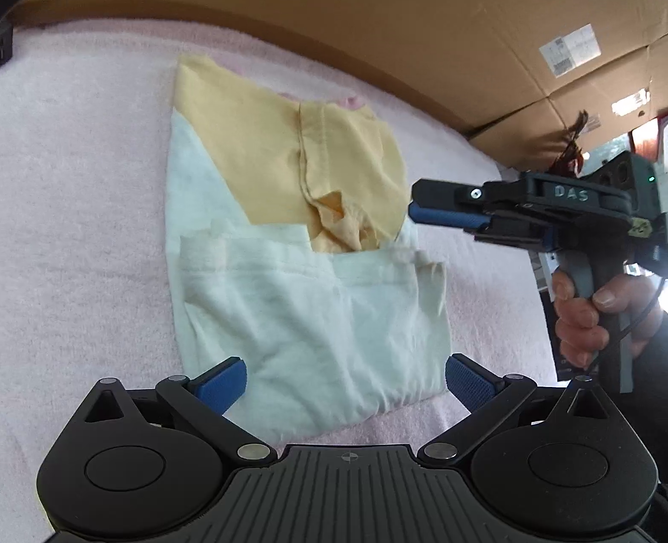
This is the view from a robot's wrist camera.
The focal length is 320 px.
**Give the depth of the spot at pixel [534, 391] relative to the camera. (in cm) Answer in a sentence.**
From the viewpoint of this photo, the spot at pixel [534, 391] is 8.1 cm away.

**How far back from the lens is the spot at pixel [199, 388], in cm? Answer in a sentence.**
The spot at pixel [199, 388] appears at a camera distance of 9.5 cm.

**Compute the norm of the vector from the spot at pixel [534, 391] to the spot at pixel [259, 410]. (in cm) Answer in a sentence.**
Measured point to point, the spot at pixel [534, 391] and the spot at pixel [259, 410] are 13.6 cm apart.

